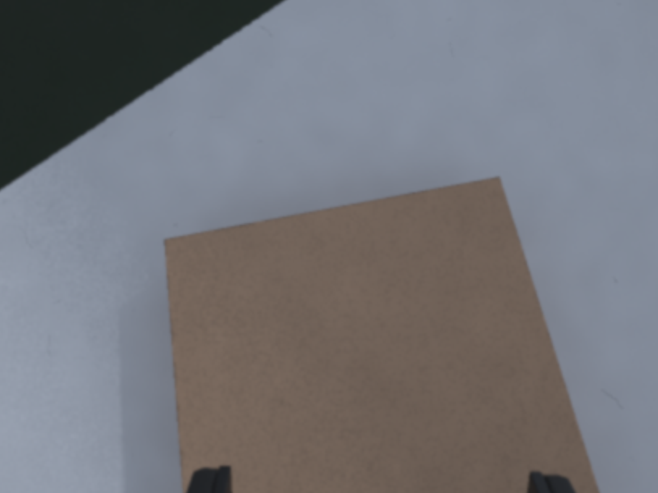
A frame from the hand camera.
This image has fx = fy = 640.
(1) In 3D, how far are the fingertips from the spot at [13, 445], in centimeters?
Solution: Approx. 14.2 cm.
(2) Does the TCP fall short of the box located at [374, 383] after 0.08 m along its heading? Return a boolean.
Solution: False
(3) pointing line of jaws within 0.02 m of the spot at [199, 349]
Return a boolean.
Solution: False
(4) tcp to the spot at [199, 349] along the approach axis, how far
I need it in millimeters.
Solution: Approx. 68 mm.
